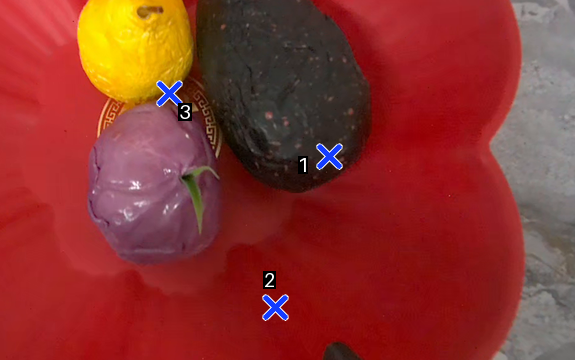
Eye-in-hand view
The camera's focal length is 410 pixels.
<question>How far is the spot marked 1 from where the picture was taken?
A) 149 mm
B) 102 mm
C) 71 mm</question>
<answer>A) 149 mm</answer>
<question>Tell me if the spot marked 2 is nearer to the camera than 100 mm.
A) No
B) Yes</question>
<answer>A) No</answer>
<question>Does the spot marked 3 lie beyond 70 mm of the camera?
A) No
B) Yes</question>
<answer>B) Yes</answer>
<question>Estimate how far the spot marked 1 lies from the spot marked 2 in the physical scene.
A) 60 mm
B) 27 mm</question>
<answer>A) 60 mm</answer>
